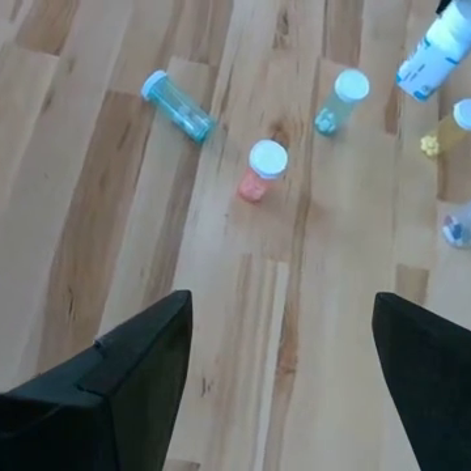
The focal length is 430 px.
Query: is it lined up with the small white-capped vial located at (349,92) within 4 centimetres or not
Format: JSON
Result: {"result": false}
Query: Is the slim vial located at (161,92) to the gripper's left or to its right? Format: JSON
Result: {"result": "left"}
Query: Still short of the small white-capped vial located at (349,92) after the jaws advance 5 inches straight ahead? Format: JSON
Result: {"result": true}
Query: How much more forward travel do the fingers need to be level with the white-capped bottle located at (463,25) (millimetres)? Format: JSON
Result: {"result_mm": 274}
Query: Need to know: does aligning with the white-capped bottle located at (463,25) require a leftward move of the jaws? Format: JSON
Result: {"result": false}
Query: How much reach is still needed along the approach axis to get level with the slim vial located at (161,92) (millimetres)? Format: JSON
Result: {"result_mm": 269}
